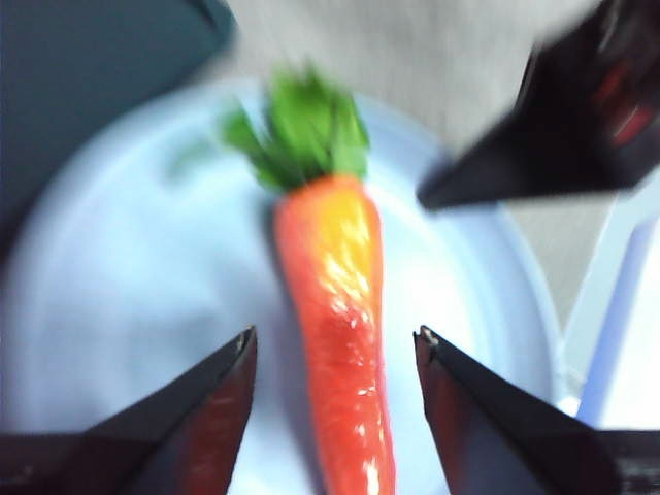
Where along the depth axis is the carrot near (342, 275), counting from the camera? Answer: ~190 mm
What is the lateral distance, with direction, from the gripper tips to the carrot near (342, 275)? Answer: right 1 mm
